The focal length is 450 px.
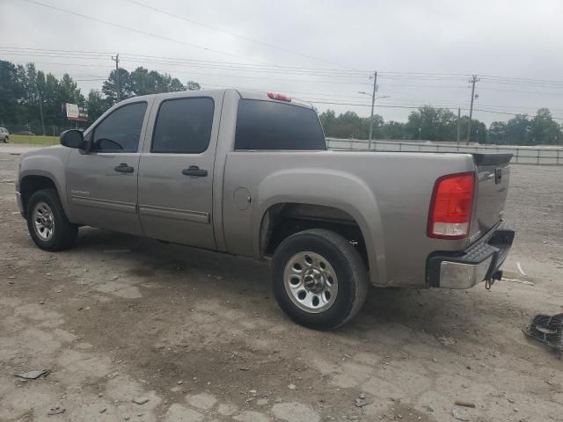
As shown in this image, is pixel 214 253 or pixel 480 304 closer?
pixel 480 304

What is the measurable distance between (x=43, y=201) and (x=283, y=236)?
326cm

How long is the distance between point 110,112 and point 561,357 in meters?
4.76

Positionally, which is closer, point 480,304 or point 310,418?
point 310,418

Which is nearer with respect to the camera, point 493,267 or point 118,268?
point 493,267

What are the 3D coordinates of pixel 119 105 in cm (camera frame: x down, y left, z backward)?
(-115, 176, -489)

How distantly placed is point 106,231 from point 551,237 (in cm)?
689

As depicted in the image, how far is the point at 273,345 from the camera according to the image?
10.7ft

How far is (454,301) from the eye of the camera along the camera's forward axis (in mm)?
4289

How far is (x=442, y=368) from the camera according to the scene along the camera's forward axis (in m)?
3.02

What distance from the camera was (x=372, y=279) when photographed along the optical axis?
324 centimetres

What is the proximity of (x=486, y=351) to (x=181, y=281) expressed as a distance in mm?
2861

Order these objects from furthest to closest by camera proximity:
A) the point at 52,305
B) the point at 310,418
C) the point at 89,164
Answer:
1. the point at 89,164
2. the point at 52,305
3. the point at 310,418

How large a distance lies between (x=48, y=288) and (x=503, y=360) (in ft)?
12.9

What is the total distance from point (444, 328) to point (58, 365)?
114 inches

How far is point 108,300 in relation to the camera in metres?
4.05

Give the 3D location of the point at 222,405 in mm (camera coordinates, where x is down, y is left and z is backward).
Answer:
(1102, 336, -2545)

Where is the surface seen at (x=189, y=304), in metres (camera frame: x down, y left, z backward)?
(0.83, 0.82, -3.99)

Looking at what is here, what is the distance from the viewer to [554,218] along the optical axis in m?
8.77

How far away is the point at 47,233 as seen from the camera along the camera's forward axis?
5531mm

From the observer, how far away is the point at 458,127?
64.2 metres

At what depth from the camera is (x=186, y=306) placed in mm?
3949

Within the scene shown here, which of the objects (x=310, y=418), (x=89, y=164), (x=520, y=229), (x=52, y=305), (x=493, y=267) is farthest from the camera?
(x=520, y=229)
